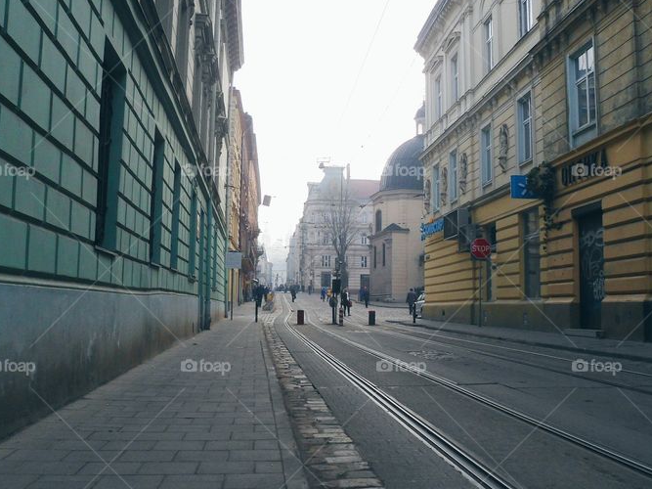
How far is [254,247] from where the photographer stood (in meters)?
77.1

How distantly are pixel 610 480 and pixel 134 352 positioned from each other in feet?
25.6

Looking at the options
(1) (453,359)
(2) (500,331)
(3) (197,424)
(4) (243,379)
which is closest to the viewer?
(3) (197,424)

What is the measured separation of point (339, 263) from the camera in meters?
59.3

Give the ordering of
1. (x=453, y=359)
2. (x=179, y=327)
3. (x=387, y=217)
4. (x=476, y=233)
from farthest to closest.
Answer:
(x=387, y=217)
(x=476, y=233)
(x=179, y=327)
(x=453, y=359)

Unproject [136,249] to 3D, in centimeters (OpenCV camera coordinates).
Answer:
(-291, 8, 1106)

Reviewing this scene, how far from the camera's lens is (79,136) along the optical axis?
7641mm

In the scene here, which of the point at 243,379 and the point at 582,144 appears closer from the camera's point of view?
the point at 243,379

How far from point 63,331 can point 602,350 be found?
1031 centimetres

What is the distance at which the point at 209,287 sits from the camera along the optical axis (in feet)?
84.2

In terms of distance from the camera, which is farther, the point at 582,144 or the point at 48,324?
the point at 582,144

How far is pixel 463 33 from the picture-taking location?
28863mm

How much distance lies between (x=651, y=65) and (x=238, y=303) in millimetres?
41590

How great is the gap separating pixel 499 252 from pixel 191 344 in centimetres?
1241

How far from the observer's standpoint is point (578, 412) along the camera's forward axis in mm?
7009

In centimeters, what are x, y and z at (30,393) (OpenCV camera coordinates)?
(-245, 124, 607)

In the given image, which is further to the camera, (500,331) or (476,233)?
(476,233)

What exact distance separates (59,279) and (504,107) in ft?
64.9

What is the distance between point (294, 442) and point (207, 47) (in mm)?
16129

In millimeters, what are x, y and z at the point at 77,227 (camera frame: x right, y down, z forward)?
(-2637, -186, 7706)

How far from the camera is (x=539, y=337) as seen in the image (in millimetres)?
17802

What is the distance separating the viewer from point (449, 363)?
39.9ft

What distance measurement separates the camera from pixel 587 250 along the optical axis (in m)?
18.3
